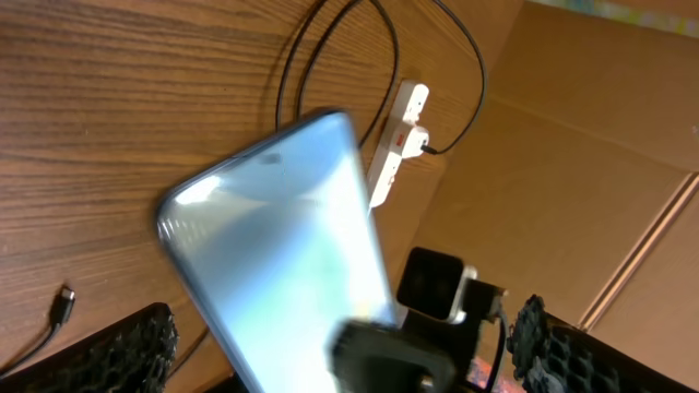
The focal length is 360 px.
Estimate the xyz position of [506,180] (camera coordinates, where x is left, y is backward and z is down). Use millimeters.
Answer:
(-368, -836, -39)

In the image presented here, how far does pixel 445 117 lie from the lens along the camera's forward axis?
723 millimetres

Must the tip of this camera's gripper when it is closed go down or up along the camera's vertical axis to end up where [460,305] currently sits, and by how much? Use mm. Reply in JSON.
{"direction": "down", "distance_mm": 33}

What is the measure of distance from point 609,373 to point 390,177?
52.7 cm

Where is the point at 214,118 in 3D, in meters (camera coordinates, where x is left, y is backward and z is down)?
(0.114, -0.297, -0.066)

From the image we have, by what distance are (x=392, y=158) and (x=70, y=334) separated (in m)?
0.437

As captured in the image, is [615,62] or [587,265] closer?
[615,62]

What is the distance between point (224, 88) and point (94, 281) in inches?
7.33

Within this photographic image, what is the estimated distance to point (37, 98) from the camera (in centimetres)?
19.9

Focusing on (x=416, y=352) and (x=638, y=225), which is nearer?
(x=416, y=352)

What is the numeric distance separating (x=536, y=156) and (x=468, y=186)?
0.169m

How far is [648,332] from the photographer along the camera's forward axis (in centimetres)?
70.5

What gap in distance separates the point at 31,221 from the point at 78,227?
0.028 m

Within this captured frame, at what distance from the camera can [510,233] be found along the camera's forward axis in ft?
2.767

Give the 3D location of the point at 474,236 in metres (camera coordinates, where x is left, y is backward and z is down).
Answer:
(-0.312, -0.892, 0.099)

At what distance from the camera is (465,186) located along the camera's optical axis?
2.924ft

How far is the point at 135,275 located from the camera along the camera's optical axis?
310mm

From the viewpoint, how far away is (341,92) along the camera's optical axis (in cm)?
41.6

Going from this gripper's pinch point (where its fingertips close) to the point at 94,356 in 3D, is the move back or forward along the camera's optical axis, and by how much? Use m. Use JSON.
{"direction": "back", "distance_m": 0.029}

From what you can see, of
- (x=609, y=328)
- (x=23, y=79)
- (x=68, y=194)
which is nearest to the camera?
(x=23, y=79)

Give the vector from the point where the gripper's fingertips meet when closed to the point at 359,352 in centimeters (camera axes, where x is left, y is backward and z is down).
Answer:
(-0.5, -5.8, 3.3)

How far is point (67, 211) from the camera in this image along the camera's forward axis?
0.786 feet

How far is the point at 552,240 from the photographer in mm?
792

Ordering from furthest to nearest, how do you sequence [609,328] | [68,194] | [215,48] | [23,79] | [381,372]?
[609,328] → [215,48] → [68,194] → [23,79] → [381,372]

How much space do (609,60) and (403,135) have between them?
50.8 cm

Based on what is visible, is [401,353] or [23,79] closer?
[401,353]

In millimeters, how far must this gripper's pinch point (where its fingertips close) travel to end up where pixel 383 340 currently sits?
73
